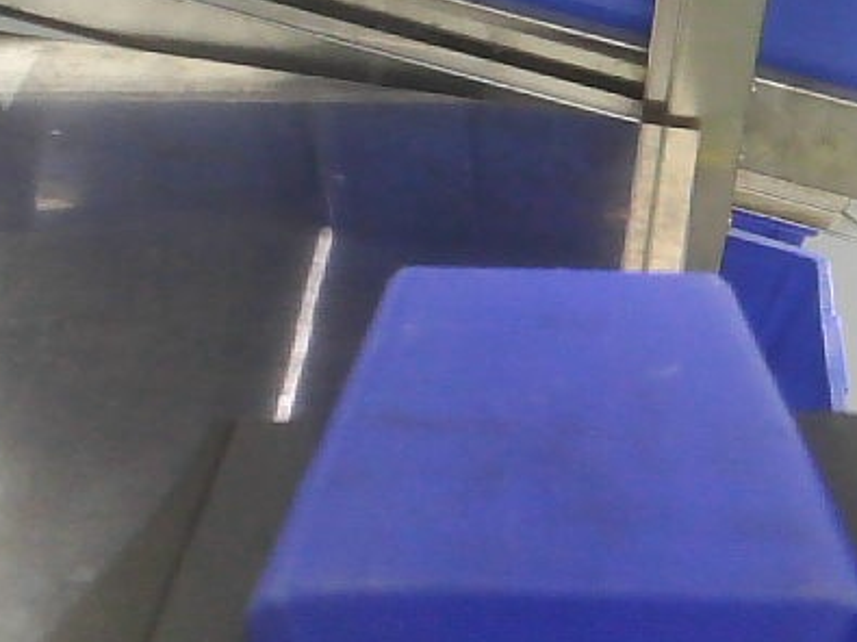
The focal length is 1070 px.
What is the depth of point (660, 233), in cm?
55.6
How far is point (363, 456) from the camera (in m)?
0.08
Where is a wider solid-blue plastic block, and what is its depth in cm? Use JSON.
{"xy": [563, 541], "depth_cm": 7.4}
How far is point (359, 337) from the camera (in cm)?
46.8
